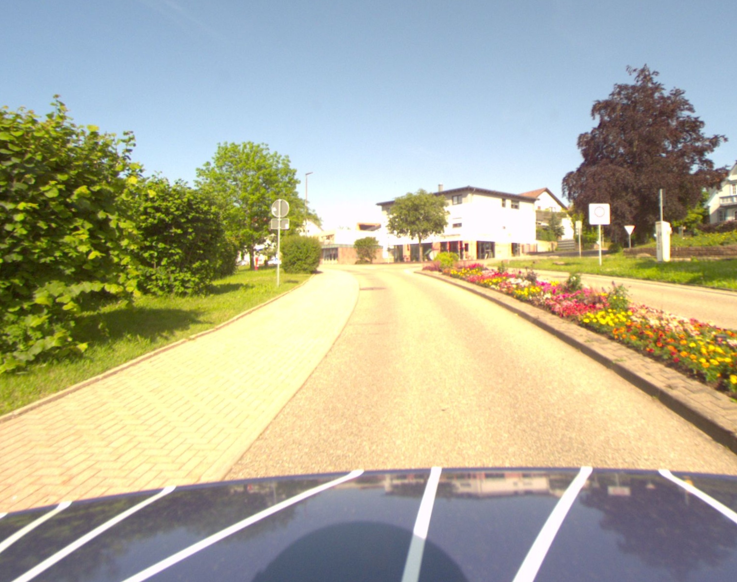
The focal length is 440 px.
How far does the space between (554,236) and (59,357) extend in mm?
65508

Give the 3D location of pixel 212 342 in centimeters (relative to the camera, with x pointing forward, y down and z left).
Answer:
(816, 82, 251)

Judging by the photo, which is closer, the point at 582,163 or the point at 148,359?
the point at 148,359

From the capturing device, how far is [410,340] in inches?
310

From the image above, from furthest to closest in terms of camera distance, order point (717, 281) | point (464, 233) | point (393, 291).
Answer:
point (464, 233) > point (393, 291) > point (717, 281)

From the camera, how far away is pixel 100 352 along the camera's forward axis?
6.82 m

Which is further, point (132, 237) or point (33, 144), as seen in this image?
point (132, 237)

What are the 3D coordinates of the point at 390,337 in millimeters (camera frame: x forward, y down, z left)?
(8279, 827, -488)

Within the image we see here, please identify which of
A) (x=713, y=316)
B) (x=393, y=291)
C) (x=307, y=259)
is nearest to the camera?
(x=713, y=316)

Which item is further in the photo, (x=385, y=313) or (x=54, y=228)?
(x=385, y=313)

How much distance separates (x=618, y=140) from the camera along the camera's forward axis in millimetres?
35691

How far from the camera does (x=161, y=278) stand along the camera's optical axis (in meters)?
11.3

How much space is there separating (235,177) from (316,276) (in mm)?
23332

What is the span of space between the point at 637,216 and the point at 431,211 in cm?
2044

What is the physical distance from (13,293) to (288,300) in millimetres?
8157

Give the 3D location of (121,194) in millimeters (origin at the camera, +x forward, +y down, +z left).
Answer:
(5935, -1218, 2954)

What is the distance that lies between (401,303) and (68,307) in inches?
325

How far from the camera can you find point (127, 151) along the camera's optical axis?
6.52 m

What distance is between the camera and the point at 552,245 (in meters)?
62.0

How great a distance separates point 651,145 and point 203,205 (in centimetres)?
3810

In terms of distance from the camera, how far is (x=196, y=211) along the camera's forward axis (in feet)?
35.1

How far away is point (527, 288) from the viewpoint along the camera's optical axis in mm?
11794

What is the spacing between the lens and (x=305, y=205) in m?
29.6
